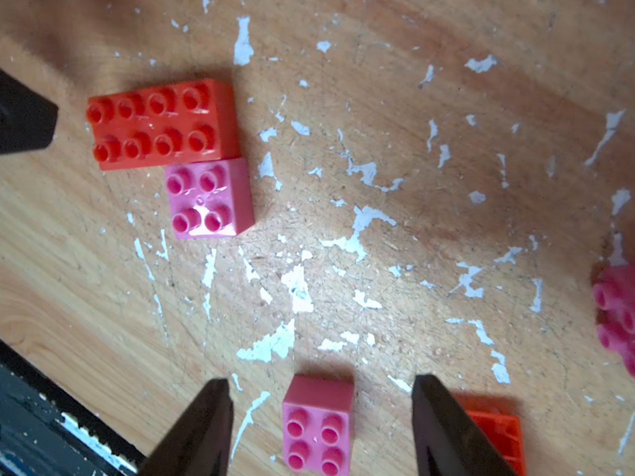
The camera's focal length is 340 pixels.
From the top red brick at [161, 125], the jaws are off to the right as seen in the photo.
The vertical direction in the image that takes the gripper toward the top red brick at [161, 125] is up.
